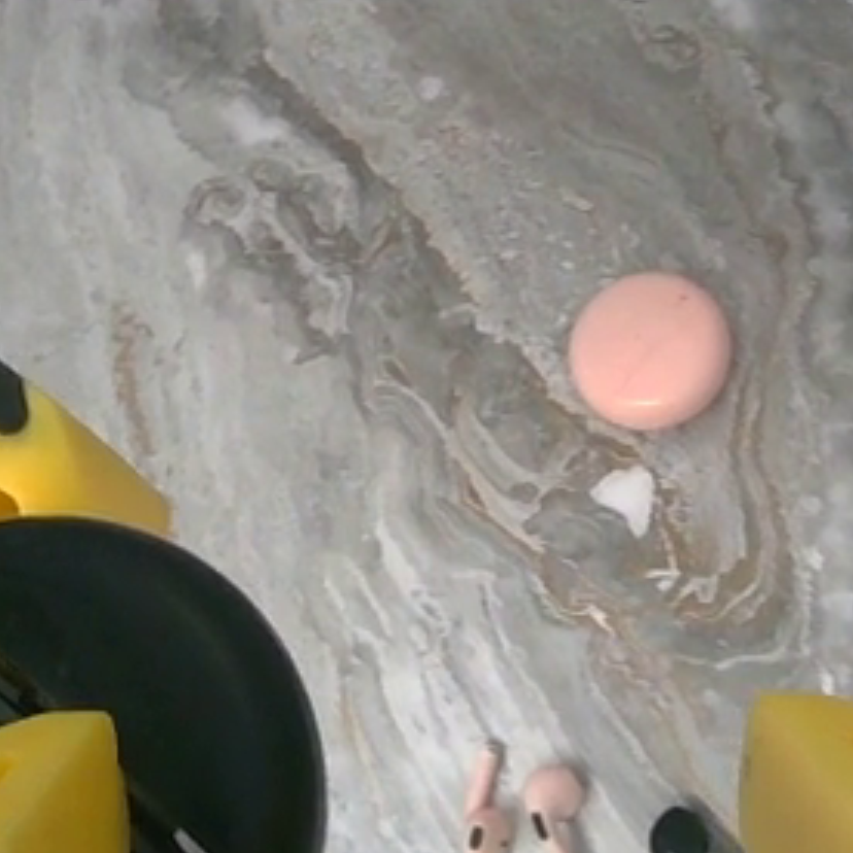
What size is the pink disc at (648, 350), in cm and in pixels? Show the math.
True size ≈ 4.8 cm
Edge pixels: (570, 350), (730, 350)
Apparent size = 730 - 570 = 160 px
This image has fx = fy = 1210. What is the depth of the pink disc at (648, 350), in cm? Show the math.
Depth = focal length × true size / apparent size = 1210 × 4.8 / 160 = 36.3 cm
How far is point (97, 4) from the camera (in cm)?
57.2
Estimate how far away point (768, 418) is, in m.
0.359
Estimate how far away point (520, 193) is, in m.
0.428
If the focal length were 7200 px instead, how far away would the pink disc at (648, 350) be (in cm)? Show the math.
Depth = focal length × true size / apparent size = 7200 × 4.8 / 160 = 216.0 cm
